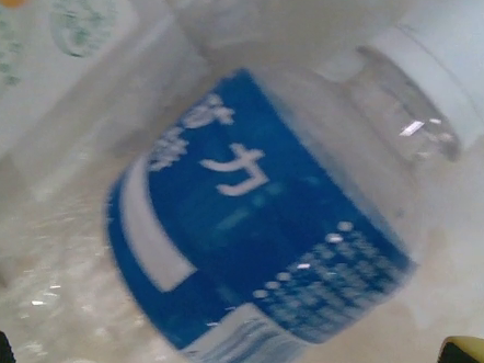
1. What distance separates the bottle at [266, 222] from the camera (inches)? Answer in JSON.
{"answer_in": 3.0}
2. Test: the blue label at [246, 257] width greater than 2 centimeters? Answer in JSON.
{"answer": true}
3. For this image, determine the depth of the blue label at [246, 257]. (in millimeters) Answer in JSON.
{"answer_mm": 78}
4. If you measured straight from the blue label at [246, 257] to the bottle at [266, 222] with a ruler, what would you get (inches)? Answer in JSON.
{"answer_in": 0.3}
